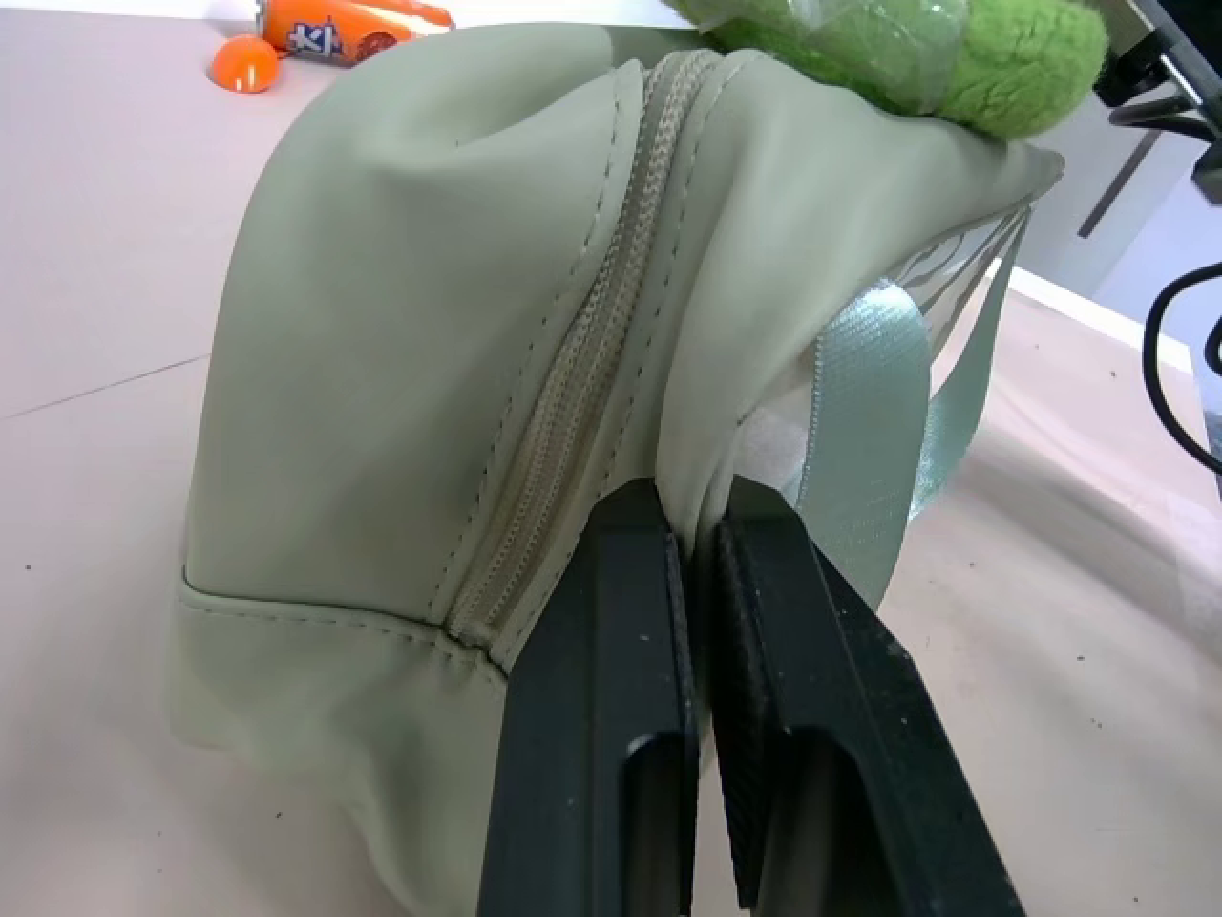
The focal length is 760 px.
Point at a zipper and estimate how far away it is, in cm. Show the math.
Position in the image: (541, 478)
Edges: (479, 642), (695, 52)
Apparent size = √((695 − 479)² + (642 − 52)²) = 628 px
True size ≈ 8.7 cm
Depth = focal length × true size ÷ apparent size = 760 × 8.7 ÷ 628 = 10.5 cm
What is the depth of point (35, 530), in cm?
19.5
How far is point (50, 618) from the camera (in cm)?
17.7
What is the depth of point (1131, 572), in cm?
35.0
